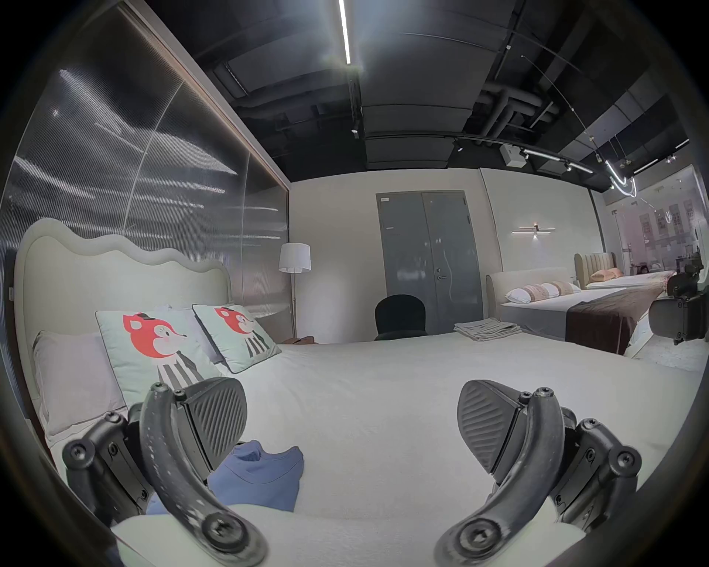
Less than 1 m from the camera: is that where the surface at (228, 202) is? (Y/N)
N
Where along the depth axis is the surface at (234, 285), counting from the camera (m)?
1.64
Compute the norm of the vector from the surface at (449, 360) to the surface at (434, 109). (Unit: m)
2.48
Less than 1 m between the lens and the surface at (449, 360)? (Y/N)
Y
